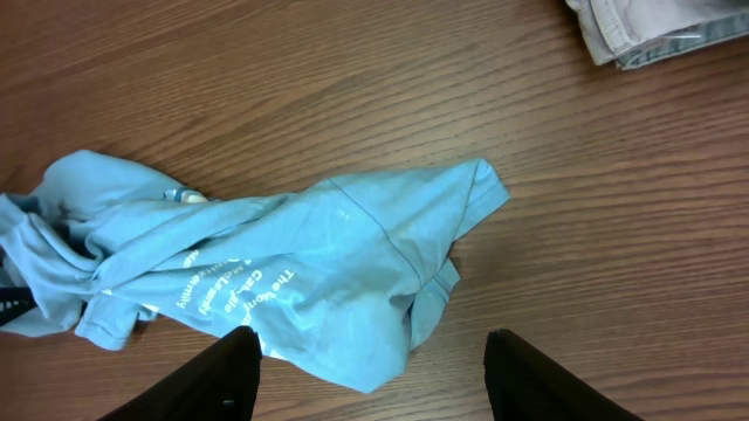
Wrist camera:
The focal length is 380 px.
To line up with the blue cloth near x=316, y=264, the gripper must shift left.
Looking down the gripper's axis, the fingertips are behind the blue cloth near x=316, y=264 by twenty centimetres.
